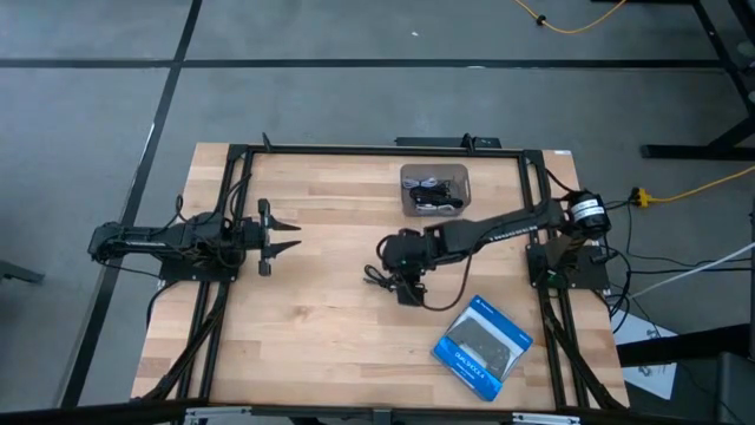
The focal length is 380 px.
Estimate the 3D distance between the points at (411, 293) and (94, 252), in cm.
75.2
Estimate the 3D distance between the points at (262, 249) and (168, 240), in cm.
21.6
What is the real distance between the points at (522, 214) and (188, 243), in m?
0.717
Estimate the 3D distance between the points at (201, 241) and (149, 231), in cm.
14.2
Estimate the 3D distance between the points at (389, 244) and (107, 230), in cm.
65.5
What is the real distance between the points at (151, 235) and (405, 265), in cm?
58.8
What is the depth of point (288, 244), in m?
0.891
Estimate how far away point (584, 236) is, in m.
0.684
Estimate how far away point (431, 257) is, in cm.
74.9
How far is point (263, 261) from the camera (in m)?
0.857
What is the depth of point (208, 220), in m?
0.801
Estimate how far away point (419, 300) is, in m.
0.841
